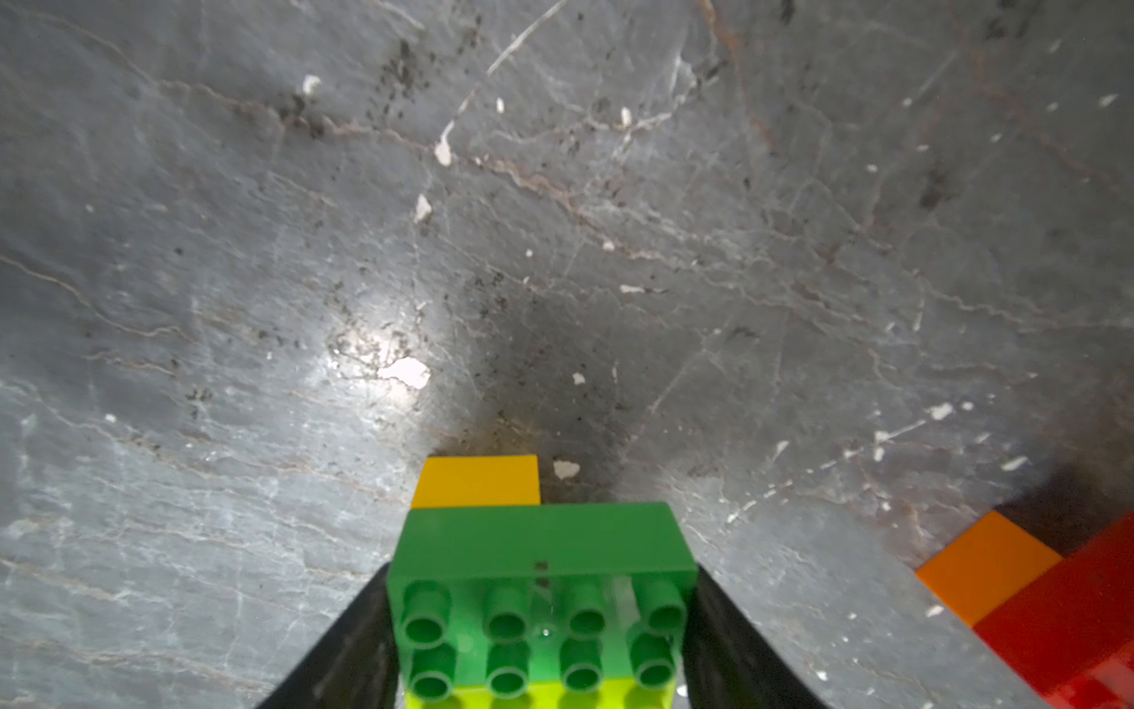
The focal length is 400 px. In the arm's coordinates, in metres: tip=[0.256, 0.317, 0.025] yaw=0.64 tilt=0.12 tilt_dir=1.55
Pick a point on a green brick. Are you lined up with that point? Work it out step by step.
Green brick: at (543, 546)
Spot straight below the gripper: (550, 582)
Gap right in the image ≈ -0.002 m
Gap up in the image ≈ 0.008 m
Image right, in the arm's axes = (cos(yaw), sin(yaw)) = (cos(0.64), sin(0.64)) = (0.802, 0.597)
Image up, in the arm's axes = (-sin(yaw), cos(yaw)) = (-0.597, 0.802)
Move = gap right × image right + gap up × image up = -0.002 × (0.802, 0.597) + 0.008 × (-0.597, 0.802) = (-0.006, 0.005) m
Target = tip + move = (0.256, 0.317) + (-0.006, 0.005) = (0.250, 0.322) m
Length of the move = √((-0.006)² + 0.005²) = 0.008 m
Lined up (within 0.02 m)? 0.008 < 0.02, so yes
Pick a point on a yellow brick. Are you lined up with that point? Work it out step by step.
Yellow brick: at (476, 481)
Spot straight below the gripper: (550, 582)
Gap right in the image ≈ -0.018 m
Gap up in the image ≈ 0.017 m
Image right, in the arm's axes = (cos(yaw), sin(yaw)) = (cos(0.64), sin(0.64)) = (0.802, 0.597)
Image up, in the arm's axes = (-sin(yaw), cos(yaw)) = (-0.597, 0.802)
Move = gap right × image right + gap up × image up = -0.018 × (0.802, 0.597) + 0.017 × (-0.597, 0.802) = (-0.025, 0.003) m
Target = tip + move = (0.256, 0.317) + (-0.025, 0.003) = (0.231, 0.320) m
Length of the move = √((-0.025)² + 0.003²) = 0.025 m
Lined up (within 0.02 m)? 0.025 ≥ 0.02, so no
